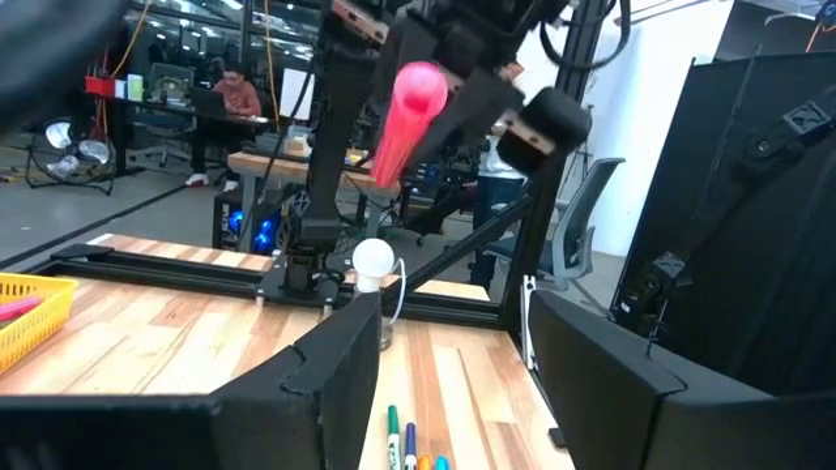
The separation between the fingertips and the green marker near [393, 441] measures 37.4 centimeters.
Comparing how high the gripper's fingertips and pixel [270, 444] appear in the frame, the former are higher.
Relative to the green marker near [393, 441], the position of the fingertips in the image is higher.
